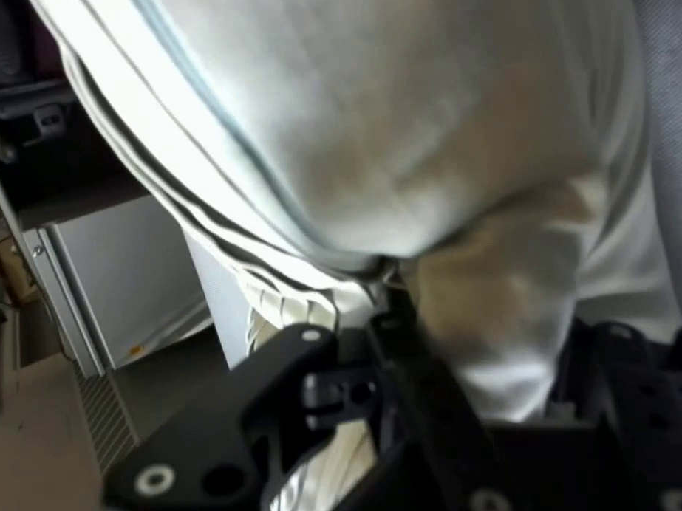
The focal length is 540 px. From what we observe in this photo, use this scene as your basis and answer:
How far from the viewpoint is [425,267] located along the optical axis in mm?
126

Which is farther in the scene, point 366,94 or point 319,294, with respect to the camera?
point 319,294

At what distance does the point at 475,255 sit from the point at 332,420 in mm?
49

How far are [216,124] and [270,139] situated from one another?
1.3cm

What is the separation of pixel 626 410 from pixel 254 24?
3.89 inches

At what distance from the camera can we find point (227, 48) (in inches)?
4.39

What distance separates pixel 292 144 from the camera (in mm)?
120

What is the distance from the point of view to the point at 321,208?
126mm

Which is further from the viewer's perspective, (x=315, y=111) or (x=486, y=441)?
(x=315, y=111)

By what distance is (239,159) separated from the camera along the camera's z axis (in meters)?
0.12

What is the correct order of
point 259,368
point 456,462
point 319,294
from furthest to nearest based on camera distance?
point 319,294, point 259,368, point 456,462

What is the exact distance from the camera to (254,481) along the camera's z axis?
0.279 feet

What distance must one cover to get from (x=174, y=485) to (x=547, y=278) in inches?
3.25

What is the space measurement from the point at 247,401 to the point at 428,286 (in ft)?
0.16

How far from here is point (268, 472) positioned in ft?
0.34

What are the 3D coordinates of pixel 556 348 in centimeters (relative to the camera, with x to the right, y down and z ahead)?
(4.7, 2.0, 11.8)

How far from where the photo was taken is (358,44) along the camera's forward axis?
0.351 feet

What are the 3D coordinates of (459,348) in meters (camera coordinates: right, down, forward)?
(0.026, 0.020, 0.117)

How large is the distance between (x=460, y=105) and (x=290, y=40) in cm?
3.7

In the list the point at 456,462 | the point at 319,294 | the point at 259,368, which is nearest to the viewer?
the point at 456,462

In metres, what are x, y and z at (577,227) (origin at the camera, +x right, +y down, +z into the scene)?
(0.051, -0.006, 0.117)

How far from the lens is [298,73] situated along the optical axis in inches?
4.38

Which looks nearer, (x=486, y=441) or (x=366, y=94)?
(x=486, y=441)
